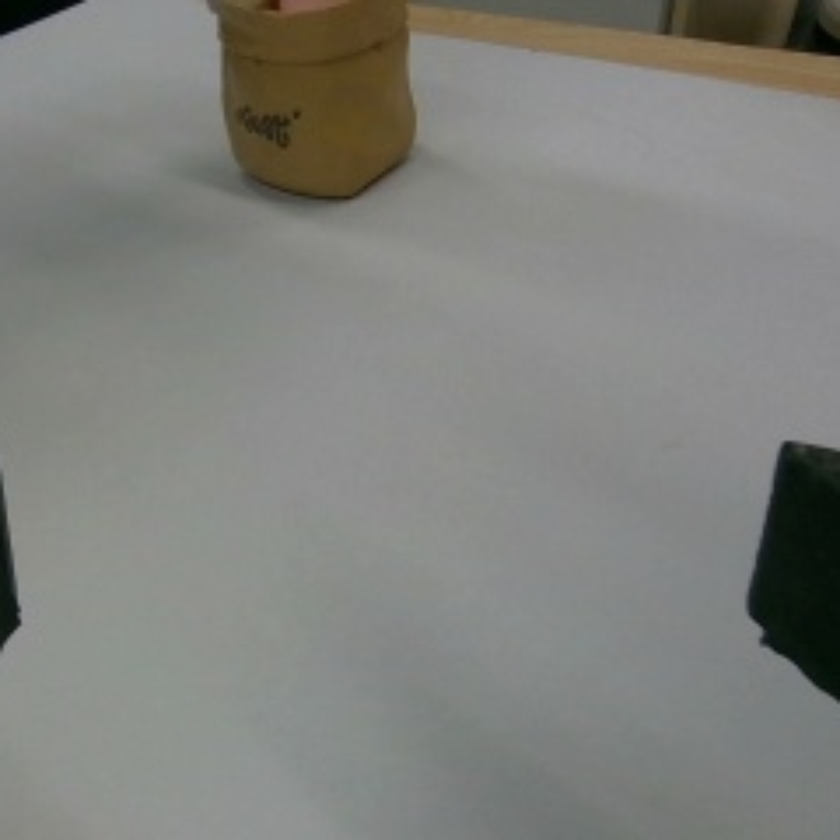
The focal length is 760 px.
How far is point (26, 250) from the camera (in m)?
0.337
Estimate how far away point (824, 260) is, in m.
0.248
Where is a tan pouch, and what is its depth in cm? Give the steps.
Position in the image: (320, 103)
Edges: (225, 98), (411, 98)
Apparent span = 411 - 225 = 186 px
True span ~ 7.8 cm
Distance from the camera = focal length * true span / apparent span = 760 * 7.8 / 186 = 31.9 cm
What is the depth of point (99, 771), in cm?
16.3
